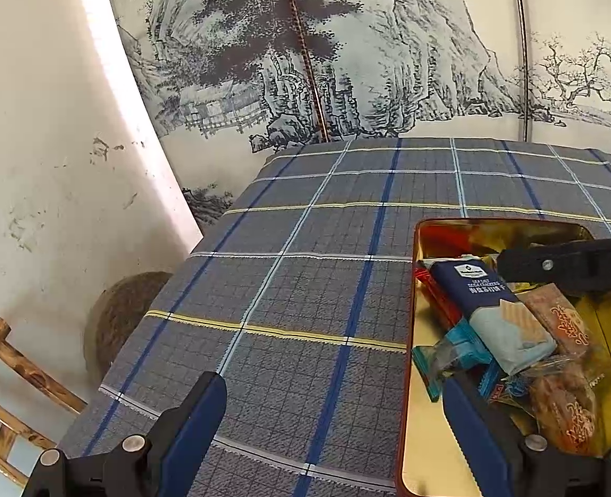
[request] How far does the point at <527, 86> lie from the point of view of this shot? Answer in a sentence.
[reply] The point at <527, 86> sits about 21.7 inches away.
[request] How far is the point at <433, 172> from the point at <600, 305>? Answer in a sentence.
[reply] The distance is about 12.9 inches.
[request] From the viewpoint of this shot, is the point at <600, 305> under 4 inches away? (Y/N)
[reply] N
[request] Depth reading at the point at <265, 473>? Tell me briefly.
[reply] Close to 7.1 inches.
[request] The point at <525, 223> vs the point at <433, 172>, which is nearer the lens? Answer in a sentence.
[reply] Pretty sure it's the point at <525, 223>.
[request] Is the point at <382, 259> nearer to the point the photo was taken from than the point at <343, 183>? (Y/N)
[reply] Y
